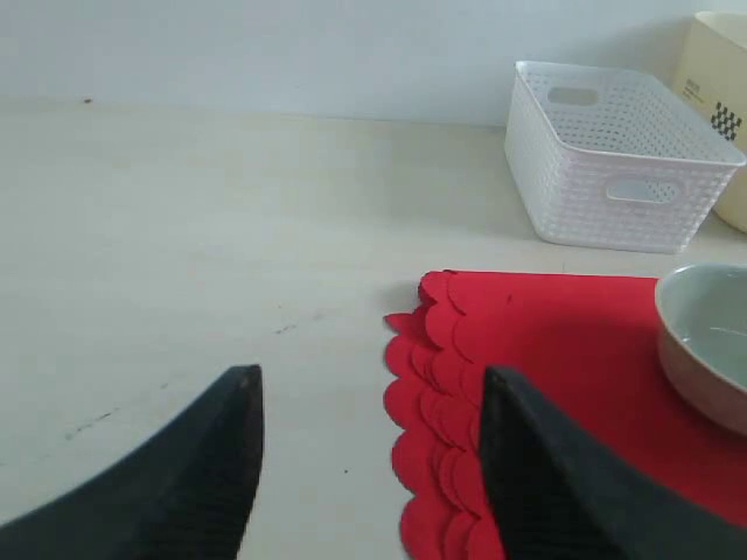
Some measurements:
Fingertips: closer than 20 in to the bowl at [702, 298]? Return JSON.
=> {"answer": true}
How far away is the red cloth at [577, 333] from the hand's fingertips (inches)? Return JSON.
=> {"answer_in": 11.9}
